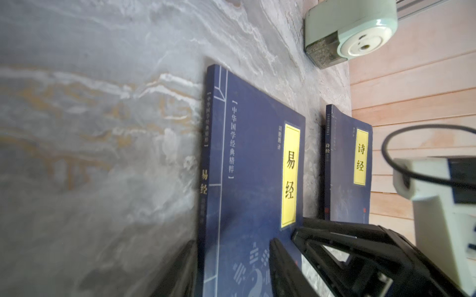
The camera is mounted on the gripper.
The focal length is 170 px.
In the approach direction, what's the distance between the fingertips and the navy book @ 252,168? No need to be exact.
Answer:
0.04 meters.
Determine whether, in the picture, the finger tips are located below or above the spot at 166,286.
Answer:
Above.
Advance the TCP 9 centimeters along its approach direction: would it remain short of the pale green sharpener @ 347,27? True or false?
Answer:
True.
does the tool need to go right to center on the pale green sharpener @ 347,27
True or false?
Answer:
True.
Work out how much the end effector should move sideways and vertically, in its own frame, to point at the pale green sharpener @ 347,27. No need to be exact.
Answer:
0.13 meters to the right, then 0.12 meters up.
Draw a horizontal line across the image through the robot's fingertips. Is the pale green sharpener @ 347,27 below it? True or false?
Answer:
False.
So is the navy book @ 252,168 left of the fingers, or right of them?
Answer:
Right.
